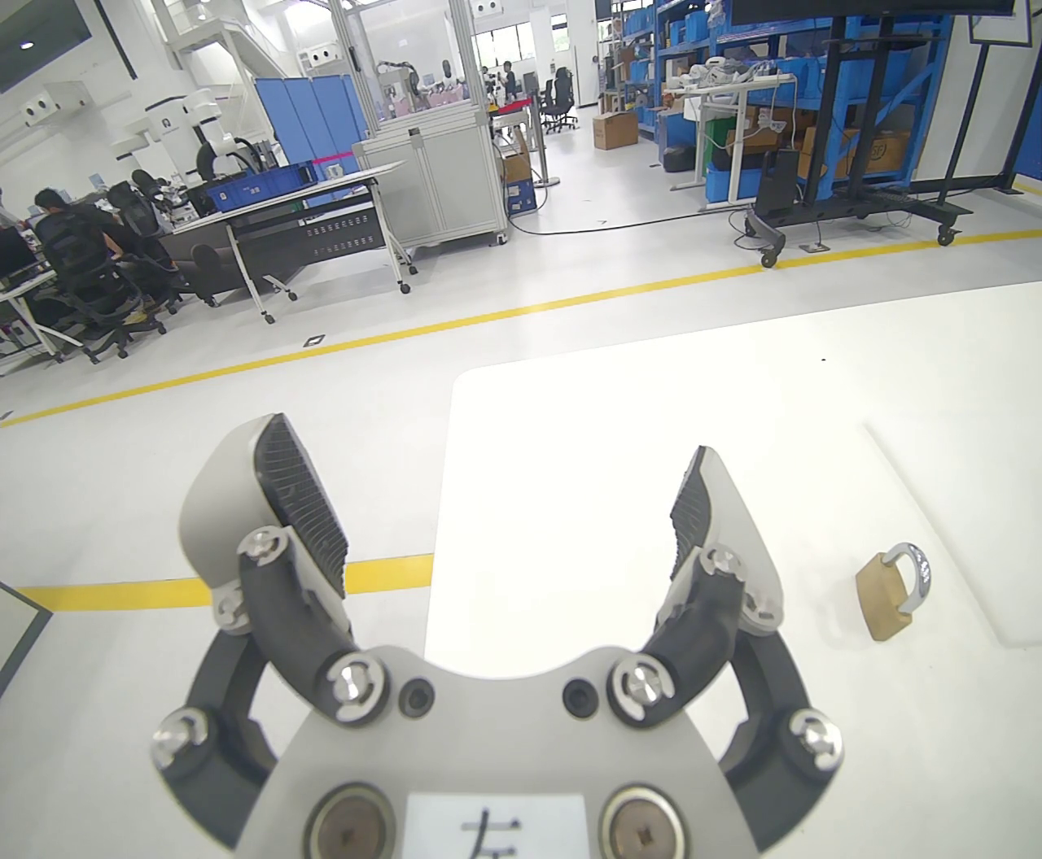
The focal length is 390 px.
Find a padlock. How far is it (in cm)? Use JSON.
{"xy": [887, 598], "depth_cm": 21.5}
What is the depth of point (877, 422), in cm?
33.4
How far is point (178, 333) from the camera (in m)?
3.078
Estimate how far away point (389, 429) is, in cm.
165.4
